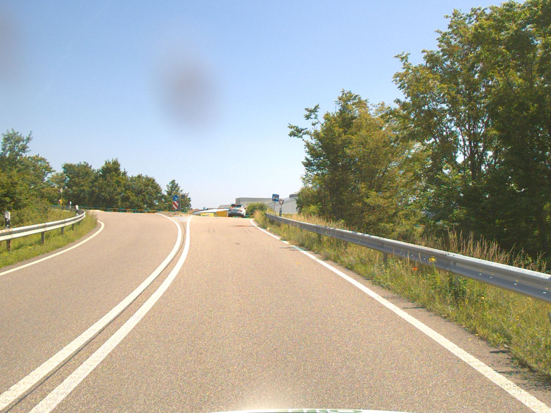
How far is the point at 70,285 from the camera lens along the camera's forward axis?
10893 mm

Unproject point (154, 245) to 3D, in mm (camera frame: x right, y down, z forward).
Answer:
(-4489, 1361, 20689)

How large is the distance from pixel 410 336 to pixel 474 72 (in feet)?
50.9

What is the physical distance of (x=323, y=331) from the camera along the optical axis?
268 inches

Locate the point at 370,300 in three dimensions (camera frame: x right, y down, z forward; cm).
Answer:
(152, 143, 887)

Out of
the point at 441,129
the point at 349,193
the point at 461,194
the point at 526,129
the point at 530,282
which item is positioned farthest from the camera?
the point at 349,193

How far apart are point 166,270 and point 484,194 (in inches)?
373

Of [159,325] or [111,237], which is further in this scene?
[111,237]

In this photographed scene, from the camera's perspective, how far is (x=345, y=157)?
36481mm

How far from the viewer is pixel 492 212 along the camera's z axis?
15987 mm

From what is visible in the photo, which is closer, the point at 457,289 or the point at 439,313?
the point at 439,313

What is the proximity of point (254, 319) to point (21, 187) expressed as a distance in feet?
96.9

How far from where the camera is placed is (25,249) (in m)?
18.6

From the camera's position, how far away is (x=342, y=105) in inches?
1364

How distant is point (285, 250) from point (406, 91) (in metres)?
7.88

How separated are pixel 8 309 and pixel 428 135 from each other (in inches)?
619

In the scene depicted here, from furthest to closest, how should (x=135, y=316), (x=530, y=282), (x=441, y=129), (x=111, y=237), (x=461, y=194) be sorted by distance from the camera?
(x=111, y=237) → (x=441, y=129) → (x=461, y=194) → (x=135, y=316) → (x=530, y=282)

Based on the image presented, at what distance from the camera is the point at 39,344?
20.7ft

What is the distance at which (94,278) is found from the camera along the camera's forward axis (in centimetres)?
1177

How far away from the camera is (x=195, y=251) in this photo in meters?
18.1

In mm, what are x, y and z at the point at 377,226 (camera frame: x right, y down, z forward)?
(5630, 1050, 30388)

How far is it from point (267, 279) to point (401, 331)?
490cm

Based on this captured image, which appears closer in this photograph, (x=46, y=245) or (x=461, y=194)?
(x=461, y=194)
